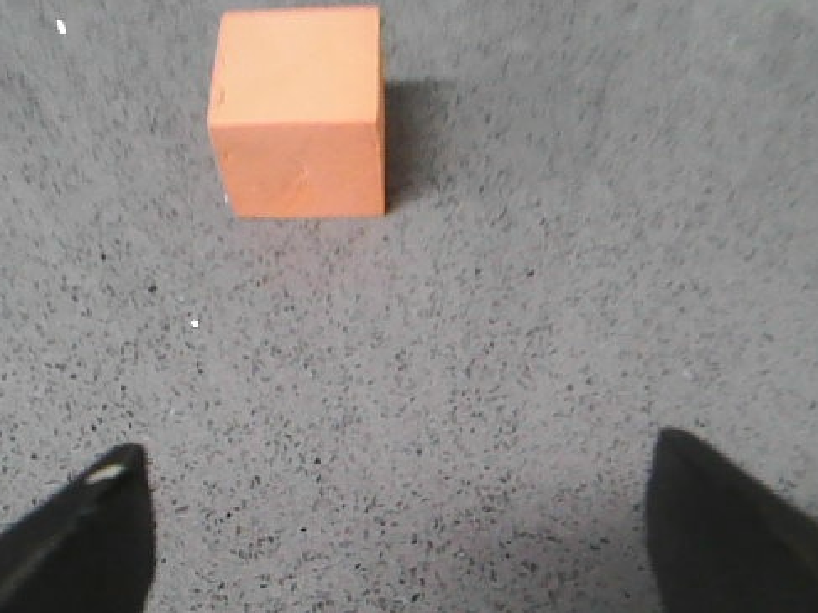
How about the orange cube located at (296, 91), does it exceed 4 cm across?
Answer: Yes
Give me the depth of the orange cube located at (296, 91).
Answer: 30.0 cm, roughly.
